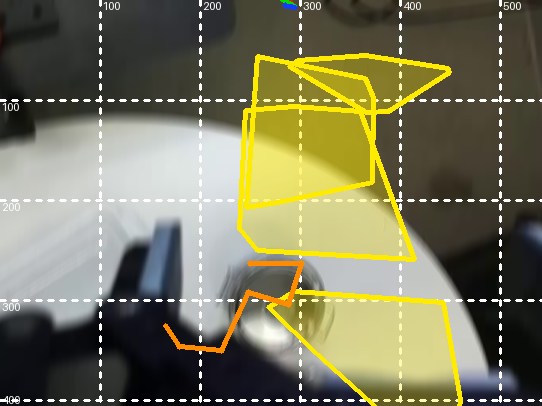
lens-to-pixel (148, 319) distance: 4.4 in
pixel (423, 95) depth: 61.6 in
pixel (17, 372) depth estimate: 3.7 in
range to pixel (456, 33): 61.7 in
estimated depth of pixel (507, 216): 67.3 in
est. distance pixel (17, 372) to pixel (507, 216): 69.4 in
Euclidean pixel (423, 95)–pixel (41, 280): 48.7 in
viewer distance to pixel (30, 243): 21.5 in
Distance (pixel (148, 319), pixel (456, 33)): 63.5 in
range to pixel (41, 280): 21.9 in
